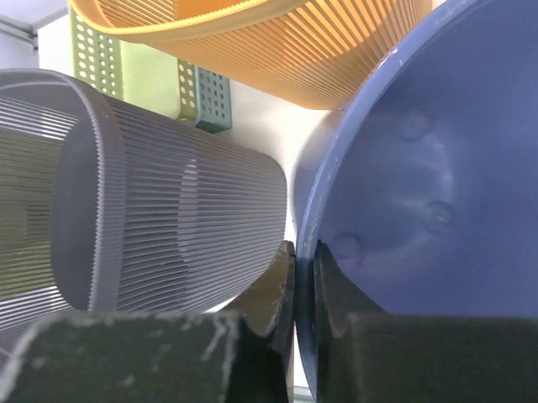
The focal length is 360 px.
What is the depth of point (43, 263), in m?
0.413
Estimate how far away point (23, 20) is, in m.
0.768
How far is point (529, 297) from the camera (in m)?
0.182
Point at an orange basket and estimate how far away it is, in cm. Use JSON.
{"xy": [301, 48], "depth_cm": 25.6}
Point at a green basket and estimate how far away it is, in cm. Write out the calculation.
Location: (133, 71)
Edges: (72, 43), (230, 115)
Span in pixels = sqrt((230 - 72)^2 + (115 - 43)^2) = 174 px
Actual span: about 26.9 cm
Depth = focal length * actual span / span in pixels = 360 * 26.9 / 174 = 55.7 cm
